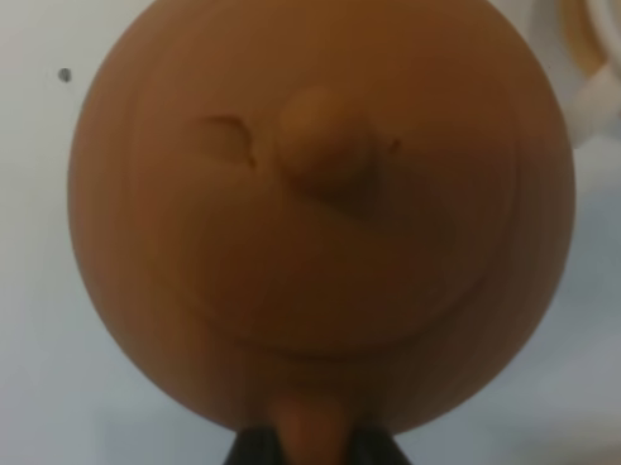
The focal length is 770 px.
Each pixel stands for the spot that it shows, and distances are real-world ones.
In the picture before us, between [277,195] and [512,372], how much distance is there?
140 millimetres

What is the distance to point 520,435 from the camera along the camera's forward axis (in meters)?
0.223

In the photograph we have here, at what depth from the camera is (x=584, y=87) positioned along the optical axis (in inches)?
5.95

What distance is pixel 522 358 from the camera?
214 mm

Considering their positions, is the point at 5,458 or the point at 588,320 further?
the point at 5,458

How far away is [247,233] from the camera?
9.8 cm

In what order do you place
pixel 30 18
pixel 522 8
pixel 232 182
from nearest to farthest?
1. pixel 232 182
2. pixel 522 8
3. pixel 30 18

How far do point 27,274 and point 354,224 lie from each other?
0.658 ft

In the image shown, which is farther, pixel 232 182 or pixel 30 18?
pixel 30 18

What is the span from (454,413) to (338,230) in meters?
0.146

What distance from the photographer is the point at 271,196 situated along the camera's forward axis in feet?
0.321

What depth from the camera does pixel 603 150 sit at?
186mm

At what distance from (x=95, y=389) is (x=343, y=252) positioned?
0.199 meters

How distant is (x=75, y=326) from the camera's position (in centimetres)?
26.9

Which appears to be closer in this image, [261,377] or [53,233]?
[261,377]

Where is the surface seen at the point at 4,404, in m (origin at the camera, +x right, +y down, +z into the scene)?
(-0.115, 0.065, 0.290)

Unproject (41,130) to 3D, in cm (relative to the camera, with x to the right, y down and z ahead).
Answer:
(-8.7, -3.3, 25.0)

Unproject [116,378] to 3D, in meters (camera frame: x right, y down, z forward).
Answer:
(-0.068, 0.051, 0.268)

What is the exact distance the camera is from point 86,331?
26.8cm

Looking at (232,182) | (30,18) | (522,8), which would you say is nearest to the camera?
(232,182)

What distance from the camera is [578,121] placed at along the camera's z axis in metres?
0.155

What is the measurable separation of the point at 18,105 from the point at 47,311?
0.072 metres

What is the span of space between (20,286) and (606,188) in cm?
19.5
